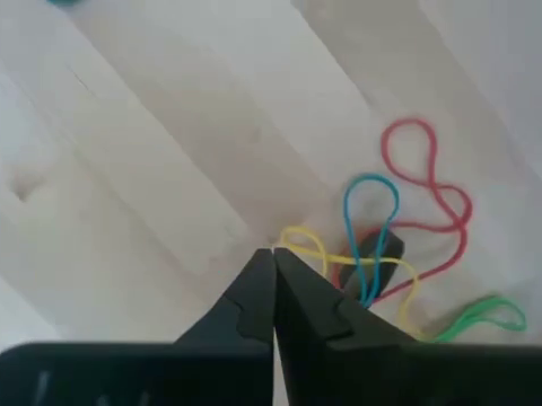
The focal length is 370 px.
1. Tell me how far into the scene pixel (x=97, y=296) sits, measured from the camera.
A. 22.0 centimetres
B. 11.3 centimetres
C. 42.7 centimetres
A
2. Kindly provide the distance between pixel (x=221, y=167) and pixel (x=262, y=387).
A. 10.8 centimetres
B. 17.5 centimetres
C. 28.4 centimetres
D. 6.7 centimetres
B
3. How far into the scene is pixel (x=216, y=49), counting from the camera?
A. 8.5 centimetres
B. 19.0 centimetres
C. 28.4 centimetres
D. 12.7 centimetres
B
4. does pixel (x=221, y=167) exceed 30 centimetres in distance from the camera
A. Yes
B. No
B
